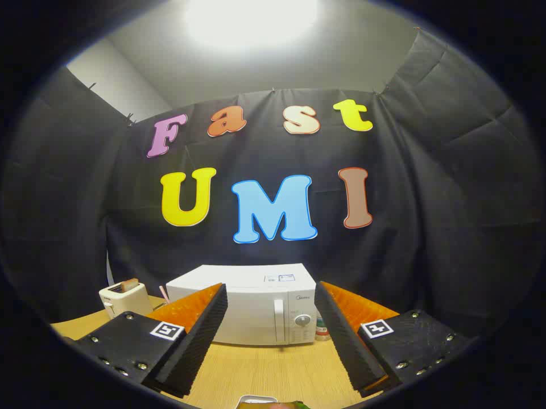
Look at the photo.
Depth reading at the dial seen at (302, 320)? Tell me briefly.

36.7 centimeters.

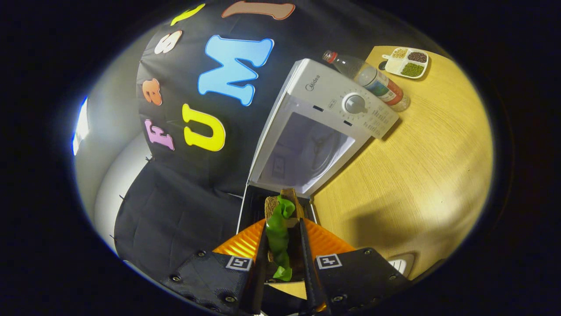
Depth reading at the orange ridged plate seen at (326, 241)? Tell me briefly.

8.8 centimeters.

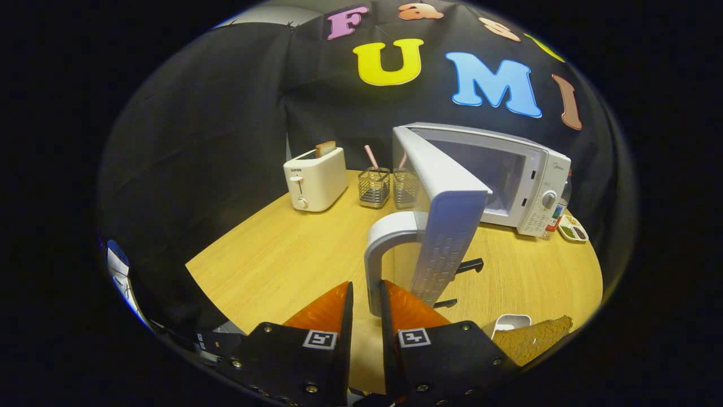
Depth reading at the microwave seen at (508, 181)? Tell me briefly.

37.5 centimeters.

